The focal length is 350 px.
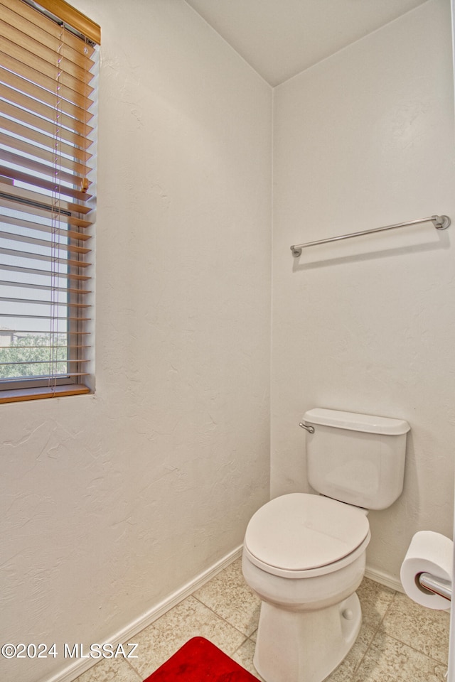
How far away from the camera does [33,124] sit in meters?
1.01

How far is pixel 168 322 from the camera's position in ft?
4.43

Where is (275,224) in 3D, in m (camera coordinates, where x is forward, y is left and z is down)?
(1.88, -0.26, -0.63)

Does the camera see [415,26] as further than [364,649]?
Yes

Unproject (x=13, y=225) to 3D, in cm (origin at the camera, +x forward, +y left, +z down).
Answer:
(100, 61, -33)

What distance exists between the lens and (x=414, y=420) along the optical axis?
1429 mm

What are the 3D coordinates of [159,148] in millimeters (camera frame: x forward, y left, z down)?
(1316, 254, -720)

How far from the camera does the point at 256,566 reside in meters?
1.02

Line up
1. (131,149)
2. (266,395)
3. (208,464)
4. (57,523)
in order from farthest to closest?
(266,395) > (208,464) > (131,149) > (57,523)

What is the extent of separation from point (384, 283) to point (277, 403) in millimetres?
791

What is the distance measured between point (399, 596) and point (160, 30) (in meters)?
2.40

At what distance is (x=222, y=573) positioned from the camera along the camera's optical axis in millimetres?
1562

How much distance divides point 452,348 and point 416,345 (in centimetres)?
13

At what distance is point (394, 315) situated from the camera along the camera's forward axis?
1481 millimetres

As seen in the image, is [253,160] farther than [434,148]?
Yes

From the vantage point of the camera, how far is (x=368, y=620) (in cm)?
130

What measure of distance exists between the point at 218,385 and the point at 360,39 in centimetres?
168

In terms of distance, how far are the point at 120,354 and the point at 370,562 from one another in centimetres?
141

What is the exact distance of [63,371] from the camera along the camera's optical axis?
44.5 inches

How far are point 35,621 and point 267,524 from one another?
0.72m

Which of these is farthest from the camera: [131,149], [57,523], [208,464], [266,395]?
[266,395]

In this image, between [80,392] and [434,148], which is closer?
[80,392]

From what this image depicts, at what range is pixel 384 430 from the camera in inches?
54.1
